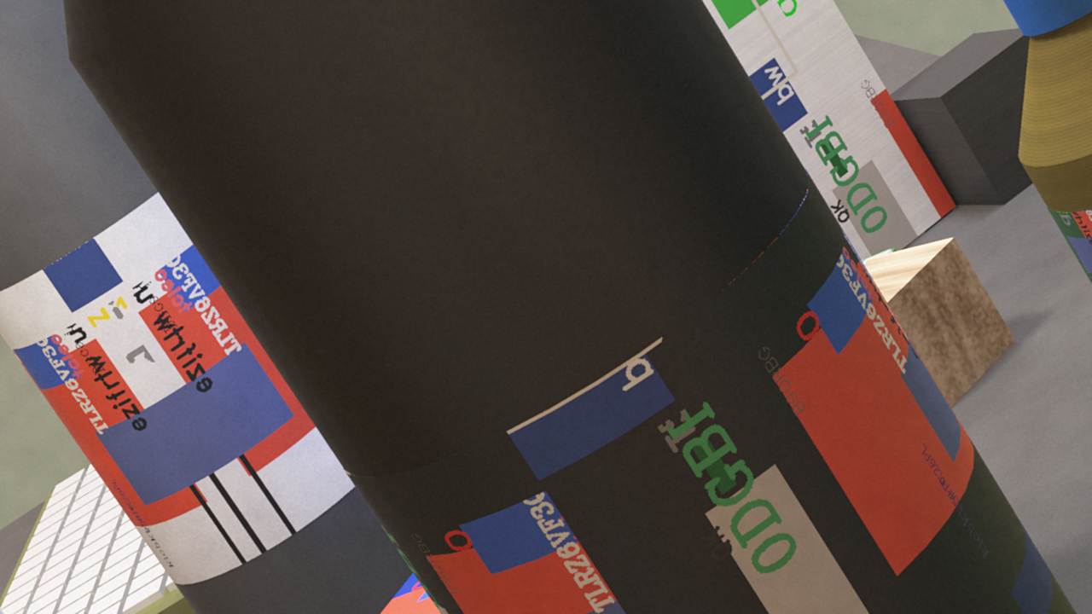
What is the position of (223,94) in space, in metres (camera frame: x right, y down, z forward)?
(-0.046, -0.031, 0.406)

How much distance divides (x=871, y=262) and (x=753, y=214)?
41.2cm

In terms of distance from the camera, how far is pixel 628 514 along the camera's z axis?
418 millimetres

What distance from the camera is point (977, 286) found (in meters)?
0.809

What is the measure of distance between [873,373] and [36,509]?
39.91 inches

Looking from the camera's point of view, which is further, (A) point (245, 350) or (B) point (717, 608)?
(A) point (245, 350)

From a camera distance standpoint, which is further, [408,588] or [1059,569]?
[408,588]

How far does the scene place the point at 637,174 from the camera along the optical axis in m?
0.412

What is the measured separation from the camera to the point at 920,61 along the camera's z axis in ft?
3.865

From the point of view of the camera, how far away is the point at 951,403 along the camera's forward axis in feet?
2.612

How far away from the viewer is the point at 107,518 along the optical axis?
120.3 cm

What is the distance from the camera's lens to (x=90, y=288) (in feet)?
2.919

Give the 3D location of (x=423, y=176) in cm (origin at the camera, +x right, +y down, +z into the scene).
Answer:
(-1.7, -1.9, 40.5)

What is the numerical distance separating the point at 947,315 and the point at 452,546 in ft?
1.284

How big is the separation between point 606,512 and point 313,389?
50 millimetres

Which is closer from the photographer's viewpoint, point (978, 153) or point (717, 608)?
point (717, 608)

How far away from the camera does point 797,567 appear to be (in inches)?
16.63
